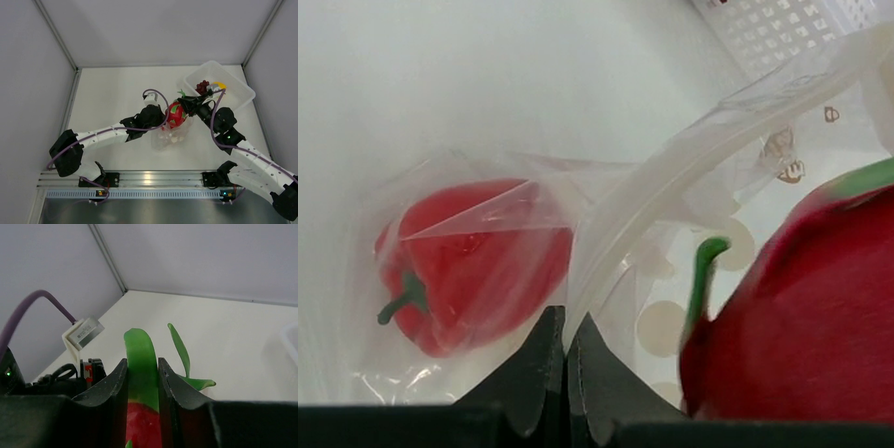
(1) The surface at column 676, row 66 vs the surface at column 538, row 327: is the first one nearer the camera? Reply YES or NO.
Solution: NO.
(2) Give the depth of the surface at column 625, row 47 relative to the camera. I need it in millimeters.
Solution: About 350 mm.
(3) Can you tell me whether the surface at column 319, row 368 or the surface at column 581, row 47 is closer to the camera?
Solution: The surface at column 319, row 368.
(4) For the surface at column 589, row 94 and the surface at column 713, row 34, whose distance to the camera is larger?
Solution: The surface at column 713, row 34.
